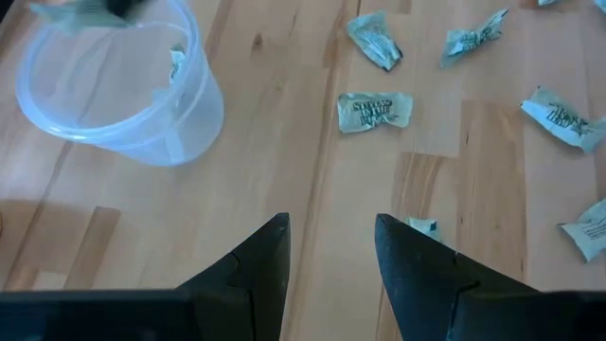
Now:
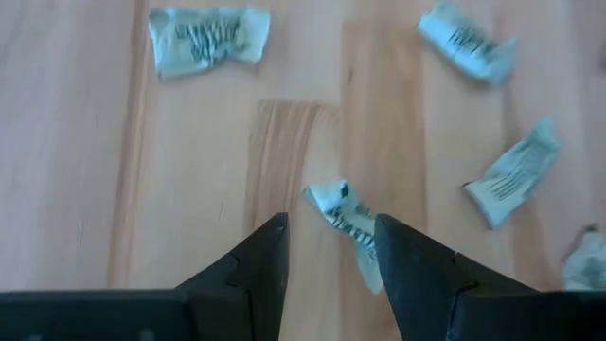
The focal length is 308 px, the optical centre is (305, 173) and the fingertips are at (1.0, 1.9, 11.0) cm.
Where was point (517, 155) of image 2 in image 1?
out of view
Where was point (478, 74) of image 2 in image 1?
[571, 143]
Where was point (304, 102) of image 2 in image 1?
[432, 156]
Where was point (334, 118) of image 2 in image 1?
[453, 168]
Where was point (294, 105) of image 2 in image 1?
[425, 157]
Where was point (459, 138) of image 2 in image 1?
[555, 190]
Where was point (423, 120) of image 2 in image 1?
[524, 174]
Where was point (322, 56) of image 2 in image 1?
[446, 125]
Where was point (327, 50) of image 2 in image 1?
[450, 121]
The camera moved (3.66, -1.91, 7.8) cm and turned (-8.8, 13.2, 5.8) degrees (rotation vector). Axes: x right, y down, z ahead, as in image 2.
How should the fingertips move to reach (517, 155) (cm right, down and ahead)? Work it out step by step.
Match in image 1: out of view, so can't triangulate
Estimated depth: about 14.9 cm
Right of the camera = (x - centre x) * depth / focal length = (517 - 305) * 14.9 / 308 = 10.3 cm
Down from the camera = (y - centre y) * depth / focal length = (155 - 173) * 14.9 / 308 = -0.9 cm
From the fingertips = (right, down, depth) - fingertips = (10.3, -0.9, 14.9) - (1.0, 1.9, 11.0) = (9.3, -2.8, 3.9) cm
Between the fingers? no
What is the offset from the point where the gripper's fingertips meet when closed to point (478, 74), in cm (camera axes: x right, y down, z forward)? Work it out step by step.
Match in image 1: (571, 143)
Lens distortion: small, but there's too little parallax to triangulate reliably
Estimated depth: about 15.5 cm
Right of the camera = (x - centre x) * depth / focal length = (478 - 305) * 15.5 / 308 = 8.7 cm
Down from the camera = (y - centre y) * depth / focal length = (74 - 173) * 15.5 / 308 = -5.0 cm
From the fingertips = (right, down, depth) - fingertips = (8.7, -5.0, 15.5) - (1.0, 1.9, 11.0) = (7.7, -6.9, 4.5) cm
Between the fingers? no
